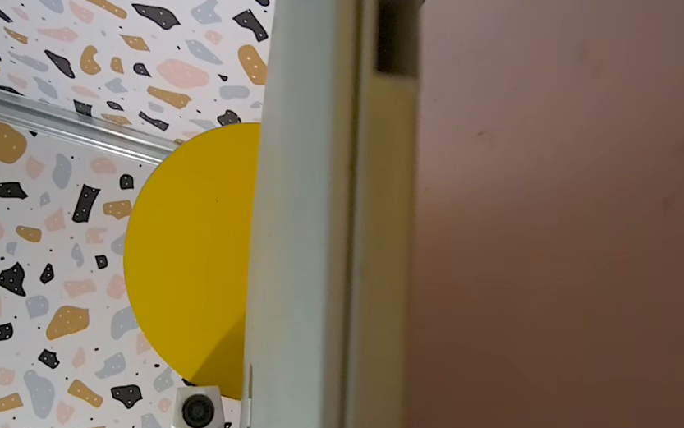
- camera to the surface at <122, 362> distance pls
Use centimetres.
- 75.5 centimetres
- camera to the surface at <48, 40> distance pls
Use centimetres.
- 61.4 centimetres
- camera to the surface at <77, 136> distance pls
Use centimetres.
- 77.2 centimetres
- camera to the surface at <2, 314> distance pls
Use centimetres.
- 73.2 centimetres
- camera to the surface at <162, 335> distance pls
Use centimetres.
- 37.7 centimetres
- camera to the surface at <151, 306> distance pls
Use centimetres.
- 37.9 centimetres
